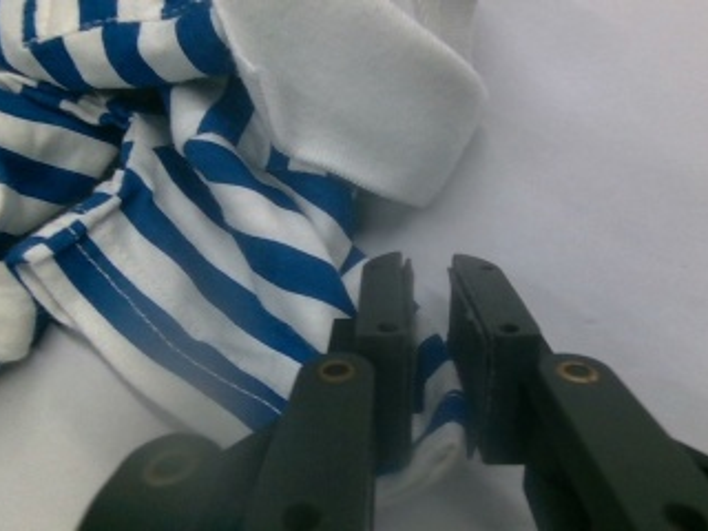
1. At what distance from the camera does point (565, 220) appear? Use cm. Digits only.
12.1
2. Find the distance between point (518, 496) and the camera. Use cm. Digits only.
9.4
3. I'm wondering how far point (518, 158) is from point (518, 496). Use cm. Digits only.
8.6
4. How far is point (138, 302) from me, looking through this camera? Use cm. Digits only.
10.6
